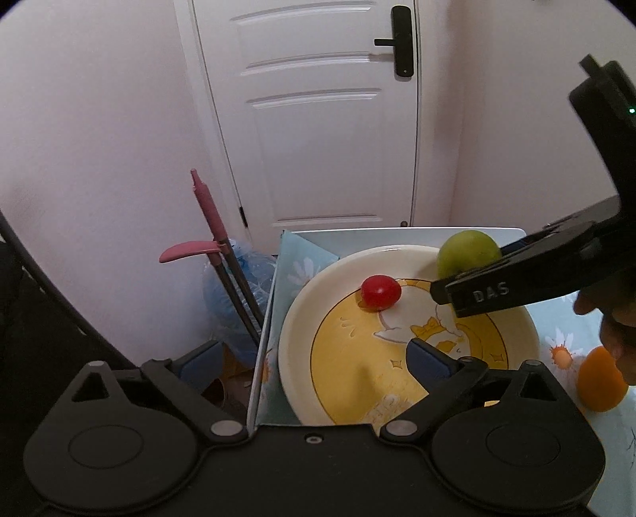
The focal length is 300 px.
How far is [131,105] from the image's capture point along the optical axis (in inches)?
22.83

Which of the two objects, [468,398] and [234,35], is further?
[234,35]

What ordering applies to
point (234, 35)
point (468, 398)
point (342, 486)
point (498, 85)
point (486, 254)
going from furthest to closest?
point (234, 35) > point (498, 85) > point (486, 254) > point (468, 398) > point (342, 486)

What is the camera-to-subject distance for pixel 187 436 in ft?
0.180

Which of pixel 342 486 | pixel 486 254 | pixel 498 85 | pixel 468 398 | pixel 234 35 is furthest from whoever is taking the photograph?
pixel 234 35

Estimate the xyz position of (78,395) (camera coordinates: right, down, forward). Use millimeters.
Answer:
(-73, 37, 64)

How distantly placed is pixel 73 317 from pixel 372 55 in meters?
1.080

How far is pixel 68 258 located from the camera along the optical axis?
43.5cm

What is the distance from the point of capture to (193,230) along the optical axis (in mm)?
991

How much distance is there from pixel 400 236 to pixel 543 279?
0.192m

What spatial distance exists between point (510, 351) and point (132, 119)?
2.939 ft

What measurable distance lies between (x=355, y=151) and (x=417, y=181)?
29.1cm

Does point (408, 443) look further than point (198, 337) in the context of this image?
No

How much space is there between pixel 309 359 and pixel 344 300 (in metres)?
0.065

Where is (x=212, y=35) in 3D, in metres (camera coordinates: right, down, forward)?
(-0.364, -0.849, 0.746)

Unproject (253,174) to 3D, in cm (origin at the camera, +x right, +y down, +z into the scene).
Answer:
(-25.3, -41.8, 116.4)

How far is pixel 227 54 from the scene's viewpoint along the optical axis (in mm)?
807

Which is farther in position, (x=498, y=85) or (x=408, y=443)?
(x=498, y=85)

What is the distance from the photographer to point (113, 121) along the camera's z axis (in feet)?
1.730

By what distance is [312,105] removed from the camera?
3.120 ft

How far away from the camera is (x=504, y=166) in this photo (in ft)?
2.342

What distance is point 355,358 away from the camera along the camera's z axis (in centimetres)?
22.3

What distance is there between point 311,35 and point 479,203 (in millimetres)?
836
